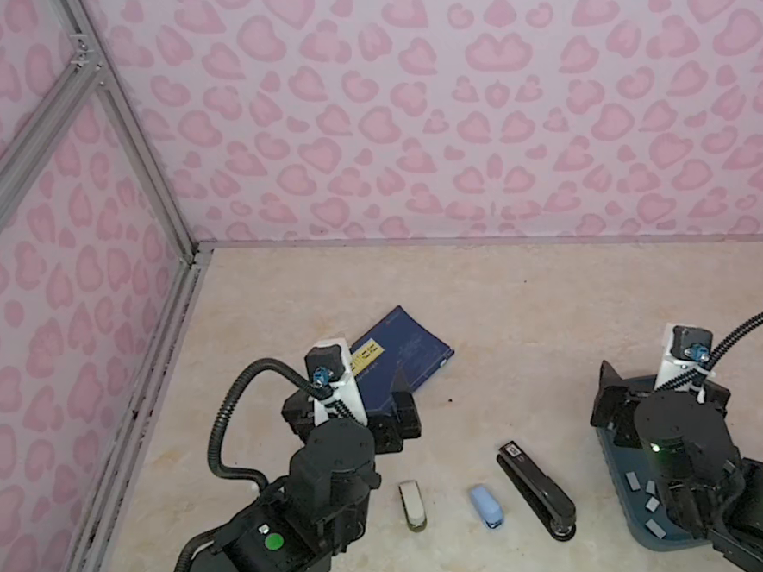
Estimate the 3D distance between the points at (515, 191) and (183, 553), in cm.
82.7
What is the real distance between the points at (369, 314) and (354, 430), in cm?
57.4
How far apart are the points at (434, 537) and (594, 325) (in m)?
0.448
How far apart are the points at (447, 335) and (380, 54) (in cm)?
45.9
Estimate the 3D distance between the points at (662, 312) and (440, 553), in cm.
55.9
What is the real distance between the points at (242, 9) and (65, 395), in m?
0.610
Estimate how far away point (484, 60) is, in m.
0.996
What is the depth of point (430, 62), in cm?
99.9
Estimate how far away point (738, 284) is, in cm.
117.9
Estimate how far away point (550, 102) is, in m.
1.049
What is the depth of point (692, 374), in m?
0.596
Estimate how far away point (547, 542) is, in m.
0.873
